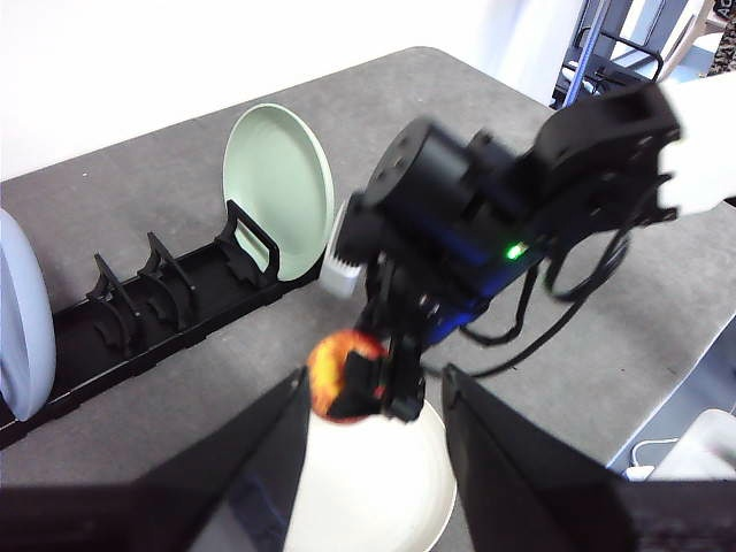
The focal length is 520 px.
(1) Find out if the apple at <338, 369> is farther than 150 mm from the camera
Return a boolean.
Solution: True
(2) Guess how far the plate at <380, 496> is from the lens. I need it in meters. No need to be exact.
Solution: 0.48 m from the camera.
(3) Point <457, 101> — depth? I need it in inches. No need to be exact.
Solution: 39 in or so.
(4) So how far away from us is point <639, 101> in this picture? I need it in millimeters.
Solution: Looks like 259 mm.
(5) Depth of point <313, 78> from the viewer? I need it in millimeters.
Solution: Roughly 1020 mm from the viewpoint.
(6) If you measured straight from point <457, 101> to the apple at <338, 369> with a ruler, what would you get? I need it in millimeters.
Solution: Straight line: 778 mm.
